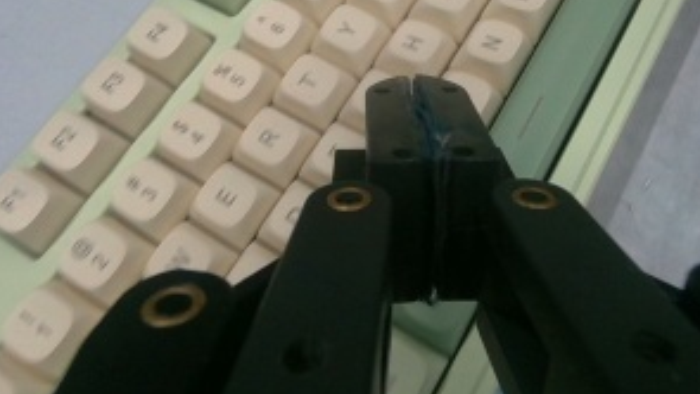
### To stop the letter keys at (357, 36) from being pushed sideways into the green space bar, which side of the letter keys at (357, 36) should a stopper go on, left or right, as the camera sees it?
right

### Which border of the image, right or left, is nearer to the green space bar?
right

